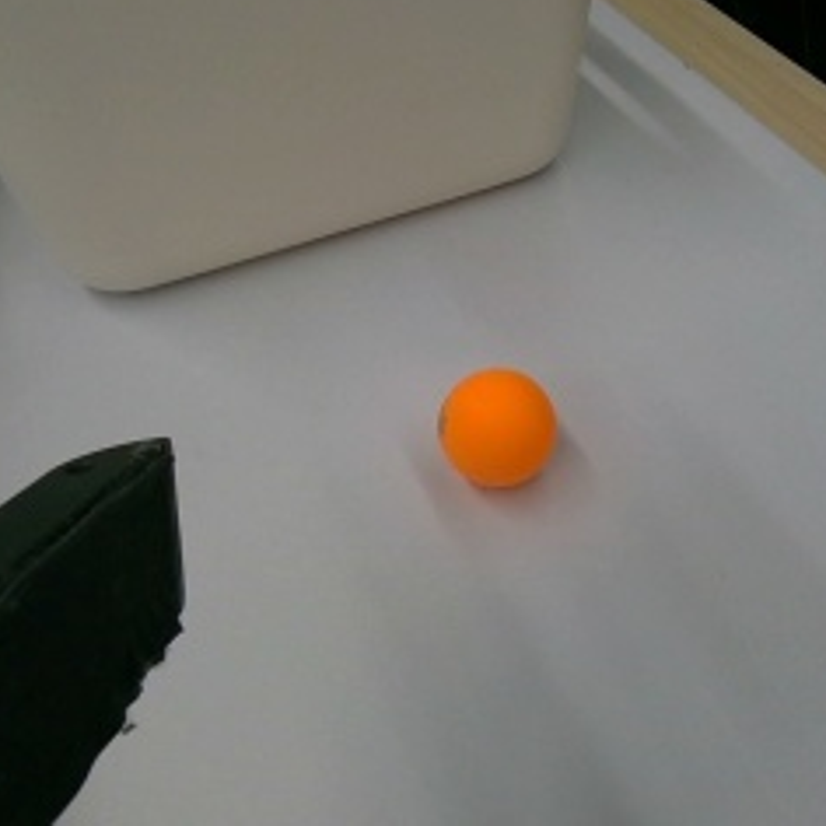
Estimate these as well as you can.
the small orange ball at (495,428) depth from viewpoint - 24 cm
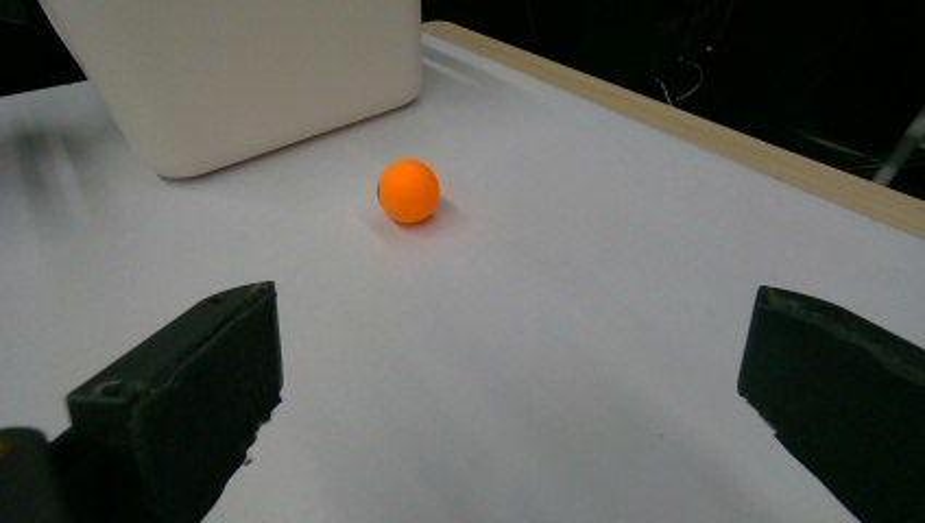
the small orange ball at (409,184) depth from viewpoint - 29 cm
